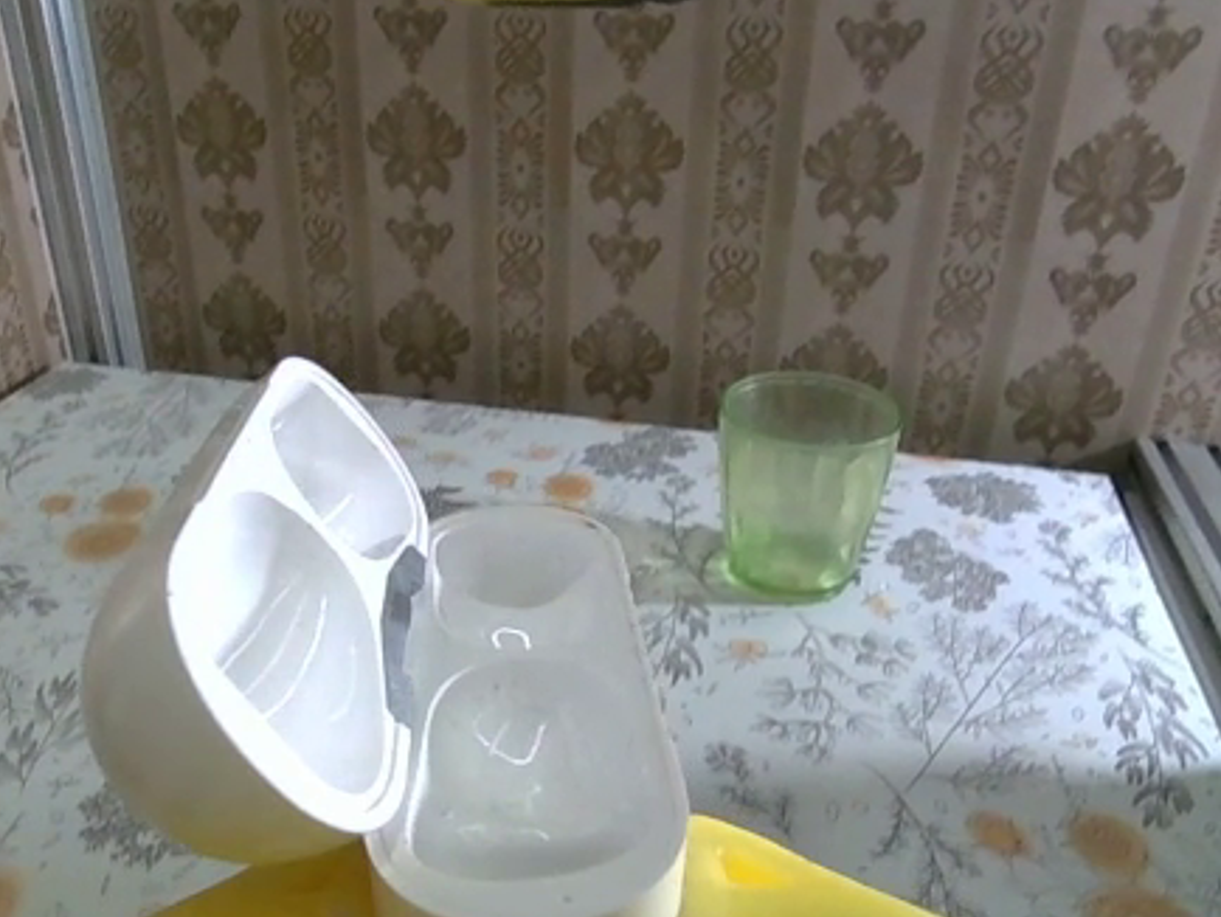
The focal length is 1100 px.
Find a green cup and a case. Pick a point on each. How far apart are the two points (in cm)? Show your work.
Green cup: at (811, 479), depth ≈ 48.8 cm
Case: at (519, 853), depth ≈ 6.8 cm
Difference across the image ≈ 13.4 cm
Depth difference = 48.8 − 6.8 = 42.0 cm
Distance = √(difference across the image² + depth difference²) = √(13.4² + 42.0²) = 44.1 cm
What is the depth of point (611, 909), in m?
0.064
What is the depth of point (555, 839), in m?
0.069
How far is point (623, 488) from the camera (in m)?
0.632
